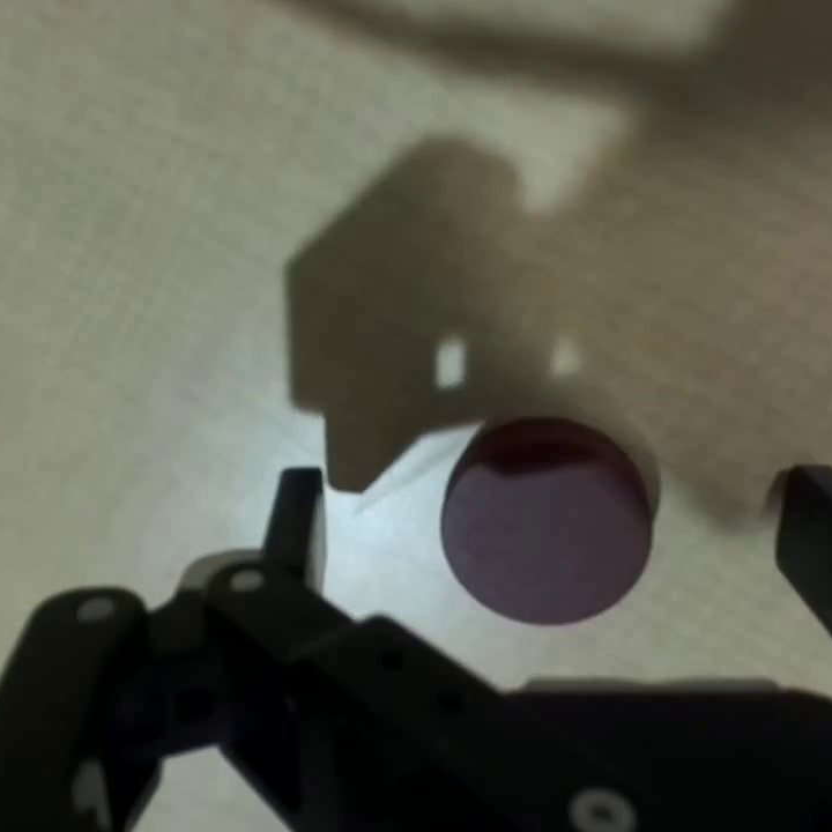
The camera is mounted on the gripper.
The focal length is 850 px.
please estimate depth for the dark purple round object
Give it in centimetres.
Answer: 16.1 cm
